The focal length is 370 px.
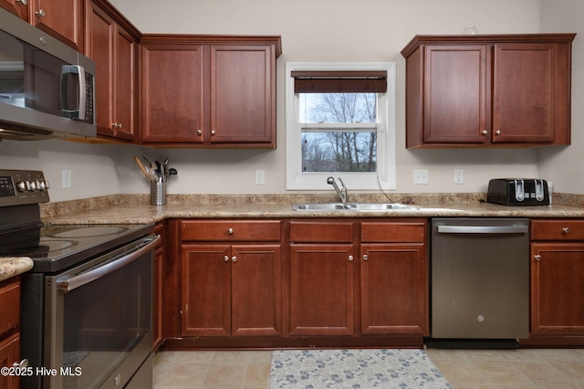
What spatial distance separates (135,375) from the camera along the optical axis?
63.8 inches

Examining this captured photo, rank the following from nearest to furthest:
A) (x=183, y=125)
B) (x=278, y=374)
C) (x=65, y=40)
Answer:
(x=65, y=40) → (x=278, y=374) → (x=183, y=125)

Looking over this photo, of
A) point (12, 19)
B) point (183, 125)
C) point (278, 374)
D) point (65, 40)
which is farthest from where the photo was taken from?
point (183, 125)

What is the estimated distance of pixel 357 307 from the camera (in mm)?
2314

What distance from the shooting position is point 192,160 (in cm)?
292

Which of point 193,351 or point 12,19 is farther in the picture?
point 193,351

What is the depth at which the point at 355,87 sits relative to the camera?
2.92m

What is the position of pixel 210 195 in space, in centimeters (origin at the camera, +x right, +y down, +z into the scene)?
(-65, 1, 292)

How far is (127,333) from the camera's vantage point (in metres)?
1.54

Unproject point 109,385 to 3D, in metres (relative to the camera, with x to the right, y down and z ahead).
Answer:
(-0.69, 0.72, 1.37)

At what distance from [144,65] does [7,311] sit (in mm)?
1990

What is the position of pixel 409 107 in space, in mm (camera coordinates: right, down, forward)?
(911, -677, 2842)

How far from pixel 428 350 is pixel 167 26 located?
3039mm

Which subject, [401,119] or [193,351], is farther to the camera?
[401,119]

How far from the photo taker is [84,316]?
49.5 inches

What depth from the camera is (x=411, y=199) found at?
2.93 meters

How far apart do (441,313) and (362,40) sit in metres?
2.10

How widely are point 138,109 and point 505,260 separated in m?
2.61

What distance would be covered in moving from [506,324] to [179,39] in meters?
2.86

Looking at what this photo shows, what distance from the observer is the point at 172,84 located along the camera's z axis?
2.56m

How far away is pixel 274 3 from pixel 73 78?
186cm

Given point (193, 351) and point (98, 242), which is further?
point (193, 351)

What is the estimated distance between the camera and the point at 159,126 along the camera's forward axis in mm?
2568
